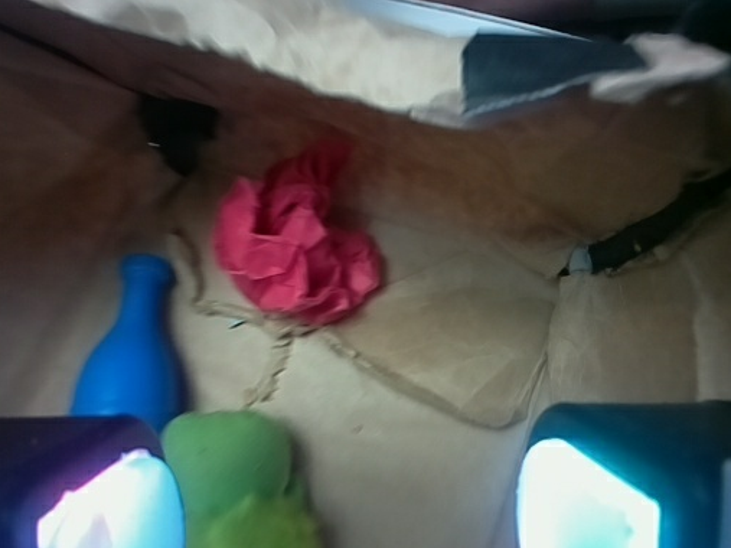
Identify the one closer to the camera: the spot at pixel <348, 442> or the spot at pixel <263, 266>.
The spot at pixel <263, 266> is nearer.
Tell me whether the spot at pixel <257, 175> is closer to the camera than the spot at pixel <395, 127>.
no
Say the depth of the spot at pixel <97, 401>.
That's 141 mm.
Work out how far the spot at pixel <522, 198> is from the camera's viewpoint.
Maybe 150 mm.
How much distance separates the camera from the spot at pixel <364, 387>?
Roughly 167 mm.
